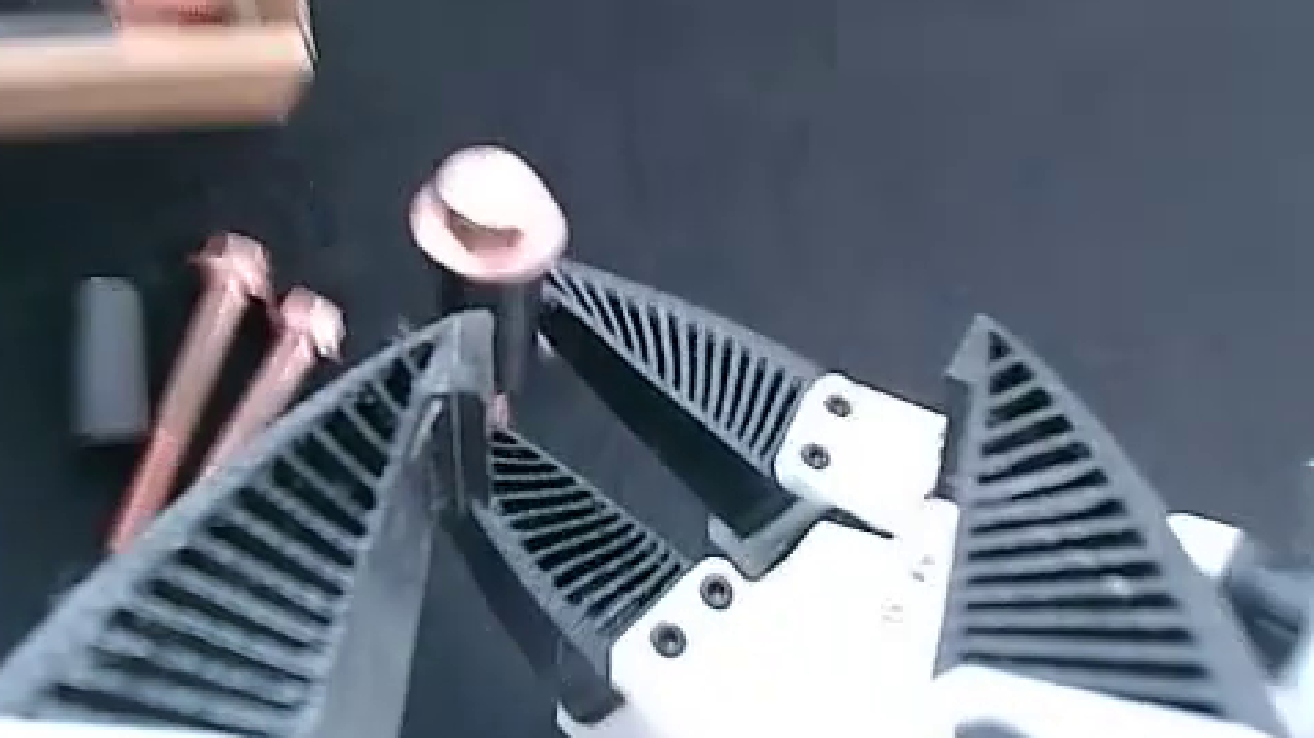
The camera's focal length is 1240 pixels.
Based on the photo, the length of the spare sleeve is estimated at 4.0 centimeters.
